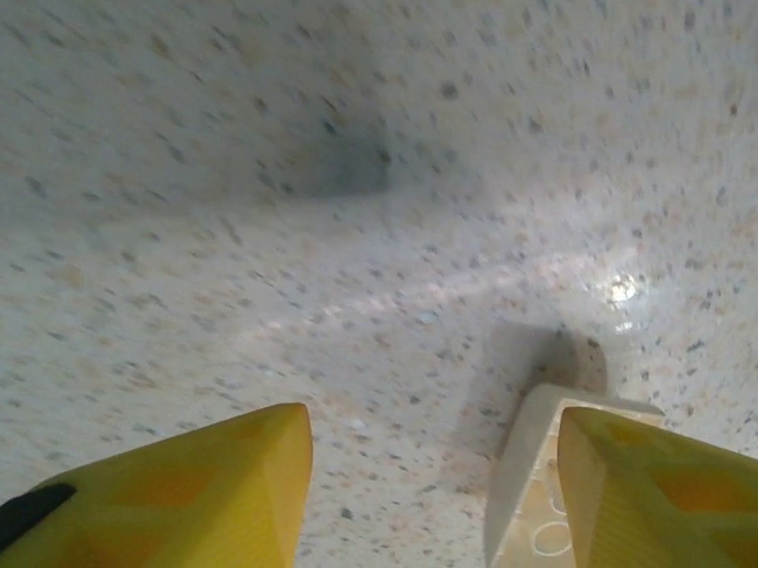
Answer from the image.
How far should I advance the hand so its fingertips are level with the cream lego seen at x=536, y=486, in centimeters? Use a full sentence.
Measured along the approach axis, the fingertips are short of the cream lego seen at x=536, y=486 by 3.8 cm.
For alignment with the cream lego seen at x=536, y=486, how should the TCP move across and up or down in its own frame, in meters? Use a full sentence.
The in-plane displacement from the gripper axis to the cream lego seen at x=536, y=486 amounts to 0.030 m right and 0.062 m down.
